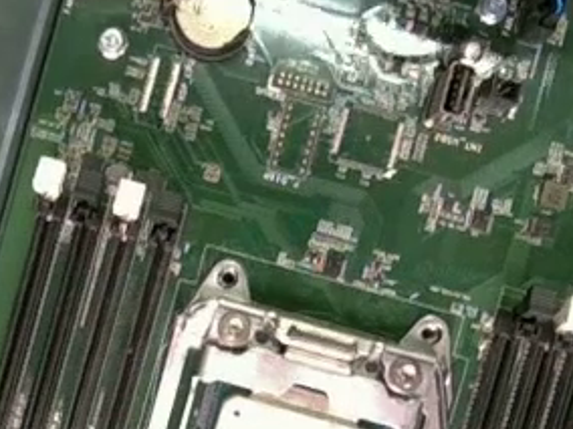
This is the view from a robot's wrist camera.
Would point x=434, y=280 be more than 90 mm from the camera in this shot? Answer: yes
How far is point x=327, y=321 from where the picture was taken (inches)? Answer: 8.4 in
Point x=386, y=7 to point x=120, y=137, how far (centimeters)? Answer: 7.9 cm
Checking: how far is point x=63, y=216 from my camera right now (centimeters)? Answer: 20.3 cm
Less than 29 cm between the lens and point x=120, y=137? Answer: yes
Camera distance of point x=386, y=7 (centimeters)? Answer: 22.3 cm
